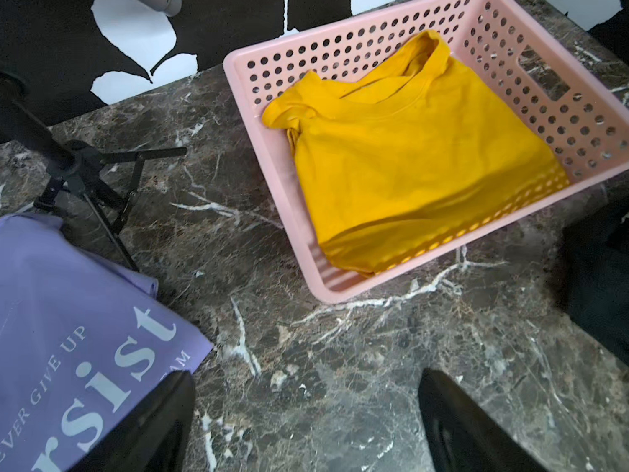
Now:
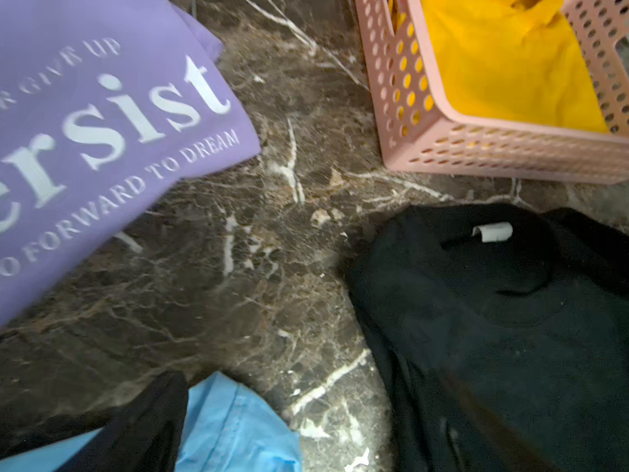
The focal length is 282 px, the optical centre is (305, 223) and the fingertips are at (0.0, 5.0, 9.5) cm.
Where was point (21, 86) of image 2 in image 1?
[31, 399]
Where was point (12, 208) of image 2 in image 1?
out of view
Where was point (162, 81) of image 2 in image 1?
[121, 340]
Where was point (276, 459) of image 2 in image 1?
out of view
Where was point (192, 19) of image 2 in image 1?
[131, 271]
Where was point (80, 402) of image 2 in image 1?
out of view
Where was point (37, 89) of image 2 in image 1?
[40, 398]
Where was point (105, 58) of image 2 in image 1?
[77, 347]
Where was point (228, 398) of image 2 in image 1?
out of view
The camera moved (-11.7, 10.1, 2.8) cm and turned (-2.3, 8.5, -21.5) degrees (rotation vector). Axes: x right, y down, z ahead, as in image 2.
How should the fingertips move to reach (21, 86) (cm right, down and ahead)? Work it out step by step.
Same point in image 1: (31, 399)
Lens distortion: small, but non-square pixels can throw off triangulation
Estimated depth ~ 15.9 cm
Right of the camera ~ -16.1 cm
Down from the camera ~ -7.3 cm
From the fingertips = (right, down, depth) - fingertips = (-16.1, -7.3, 15.9) - (0.0, 5.0, 9.5) = (-16.1, -12.3, 6.4) cm
If I closed now, would that point be between the fingertips? no
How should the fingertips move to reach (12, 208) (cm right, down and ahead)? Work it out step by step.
Same point in image 1: out of view, so can't triangulate
Estimated depth ~ 14.1 cm
Right of the camera = (x - centre x) * depth / focal length = (12 - 305) * 14.1 / 282 = -14.7 cm
Down from the camera = (y - centre y) * depth / focal length = (208 - 223) * 14.1 / 282 = -0.8 cm
From the fingertips = (right, down, depth) - fingertips = (-14.7, -0.8, 14.1) - (0.0, 5.0, 9.5) = (-14.7, -5.8, 4.6) cm
If I closed now, would that point be between the fingertips? no
